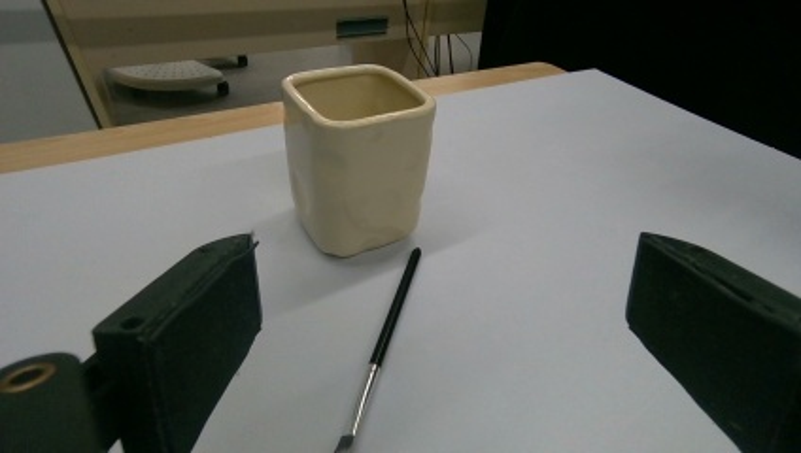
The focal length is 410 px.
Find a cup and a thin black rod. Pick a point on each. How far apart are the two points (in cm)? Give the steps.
Cup: at (374, 195), depth ≈ 26.2 cm
Thin black rod: at (384, 336), depth ≈ 24.3 cm
Gap across the image ≈ 8.6 cm
Depth gap = 26.2 - 24.3 = 1.9 cm
Straight-line distance = sqrt(gap across the image^2 + depth gap^2) = sqrt(8.6^2 + 1.9^2) = 8.8 cm
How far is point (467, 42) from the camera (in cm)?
194.1
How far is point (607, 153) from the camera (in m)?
0.452
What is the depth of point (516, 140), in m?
0.456
